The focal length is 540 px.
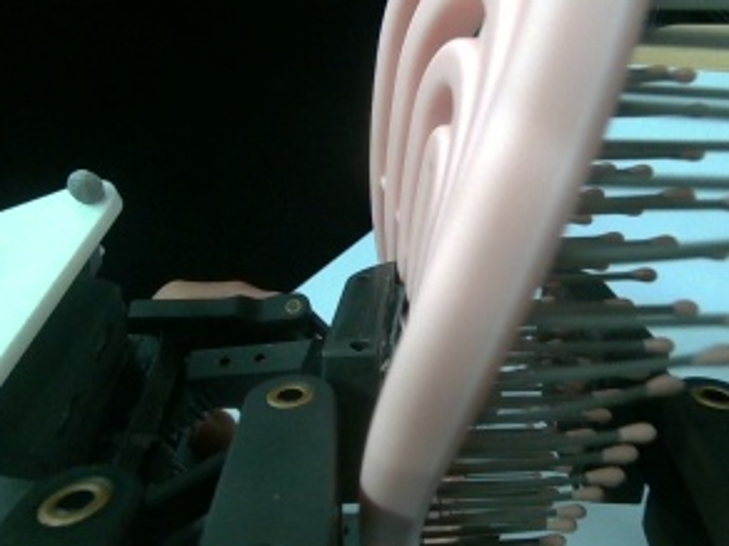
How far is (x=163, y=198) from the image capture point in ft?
3.355

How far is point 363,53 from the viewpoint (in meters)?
1.013

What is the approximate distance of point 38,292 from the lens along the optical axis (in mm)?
127

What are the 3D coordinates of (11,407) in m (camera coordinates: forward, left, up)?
(0.119, 0.073, -0.028)

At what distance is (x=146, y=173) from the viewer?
3.257 ft

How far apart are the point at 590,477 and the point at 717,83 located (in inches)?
15.88

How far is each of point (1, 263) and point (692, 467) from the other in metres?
0.141

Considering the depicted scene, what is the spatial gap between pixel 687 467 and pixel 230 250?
109.2 cm

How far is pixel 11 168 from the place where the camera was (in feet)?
3.007

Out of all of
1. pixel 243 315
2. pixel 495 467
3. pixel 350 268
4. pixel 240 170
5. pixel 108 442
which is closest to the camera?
pixel 495 467

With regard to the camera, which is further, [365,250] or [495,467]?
[365,250]

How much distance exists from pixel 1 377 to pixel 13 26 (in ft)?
3.003

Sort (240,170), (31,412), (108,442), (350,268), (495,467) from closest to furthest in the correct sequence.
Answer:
(495,467)
(31,412)
(108,442)
(350,268)
(240,170)

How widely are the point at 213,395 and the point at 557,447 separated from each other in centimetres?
11.7

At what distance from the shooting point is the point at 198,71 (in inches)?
37.27

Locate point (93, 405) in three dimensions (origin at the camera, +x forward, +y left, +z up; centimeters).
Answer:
(15.0, 7.1, -3.5)

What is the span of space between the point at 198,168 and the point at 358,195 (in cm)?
31.3

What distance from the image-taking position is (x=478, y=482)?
0.074 m

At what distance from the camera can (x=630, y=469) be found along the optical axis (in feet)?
0.243

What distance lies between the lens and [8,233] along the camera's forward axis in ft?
0.441

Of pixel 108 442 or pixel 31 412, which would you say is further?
pixel 108 442

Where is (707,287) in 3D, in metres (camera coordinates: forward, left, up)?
(0.258, -0.173, -0.007)

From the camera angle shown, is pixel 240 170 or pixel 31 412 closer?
pixel 31 412
